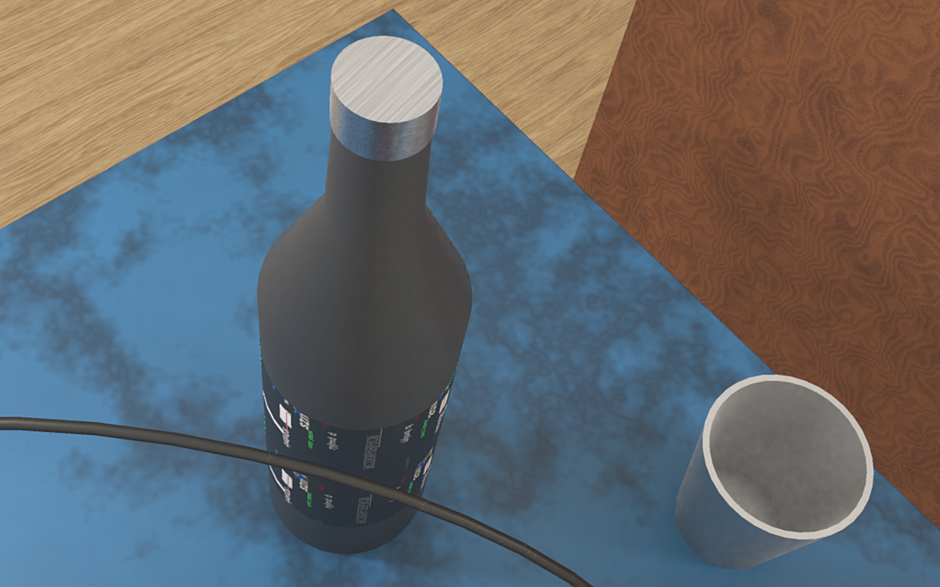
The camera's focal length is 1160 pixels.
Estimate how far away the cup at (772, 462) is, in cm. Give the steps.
Actual size ≈ 9.5 cm
Opposite edges: (676, 502), (860, 427)
Size in the image = sqrt((860 - 676)^2 + (502 - 427)^2) = 199 px
Distance = focal length * actual size / size in the image = 1160 * 9.5 / 199 = 55.4 cm
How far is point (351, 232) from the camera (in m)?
0.352
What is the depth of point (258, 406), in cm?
58.3
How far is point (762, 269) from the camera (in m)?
1.088
